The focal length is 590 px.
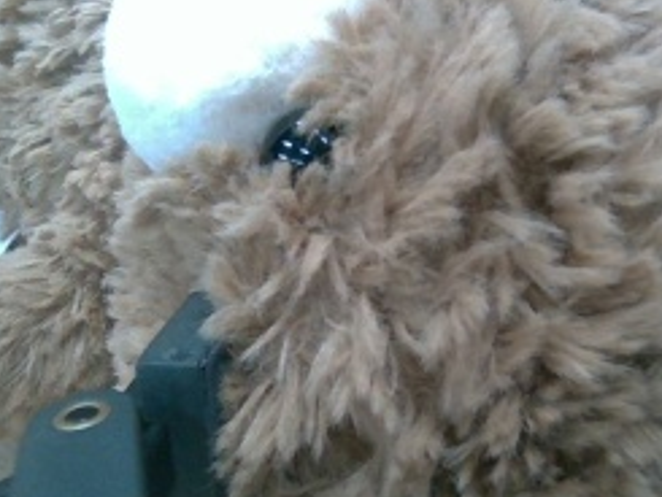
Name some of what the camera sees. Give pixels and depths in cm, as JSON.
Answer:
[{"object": "fur", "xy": [471, 347], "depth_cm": 6.1}]

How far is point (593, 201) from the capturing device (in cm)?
6.2

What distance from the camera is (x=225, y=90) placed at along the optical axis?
3.09 inches

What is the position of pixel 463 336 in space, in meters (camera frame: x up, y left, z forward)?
(-0.009, -0.014, 0.061)

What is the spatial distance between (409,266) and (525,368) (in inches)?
0.66

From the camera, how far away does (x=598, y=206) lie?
6.1 cm

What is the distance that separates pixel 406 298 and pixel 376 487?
0.071ft

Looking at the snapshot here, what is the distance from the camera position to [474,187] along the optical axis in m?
0.063

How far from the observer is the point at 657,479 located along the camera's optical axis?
0.065m

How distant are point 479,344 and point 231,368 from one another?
0.098 ft

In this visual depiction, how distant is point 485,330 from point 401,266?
0.011m

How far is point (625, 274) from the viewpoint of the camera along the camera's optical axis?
6.1cm

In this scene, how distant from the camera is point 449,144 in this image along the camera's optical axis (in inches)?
2.55

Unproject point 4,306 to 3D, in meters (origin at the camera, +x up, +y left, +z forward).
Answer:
(-0.011, 0.063, 0.120)

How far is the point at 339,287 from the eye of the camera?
0.066 metres
